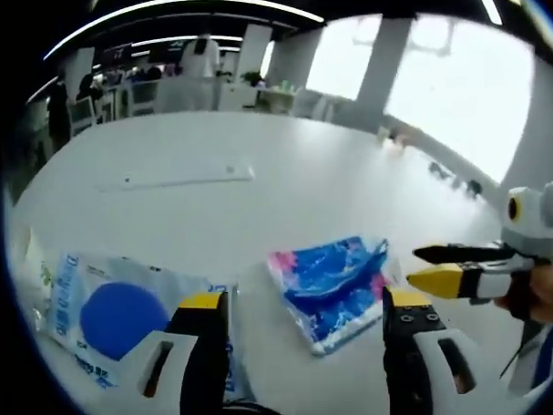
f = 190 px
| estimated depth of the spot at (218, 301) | 3.6 inches |
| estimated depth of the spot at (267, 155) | 16.9 inches |
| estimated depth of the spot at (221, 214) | 9.9 inches |
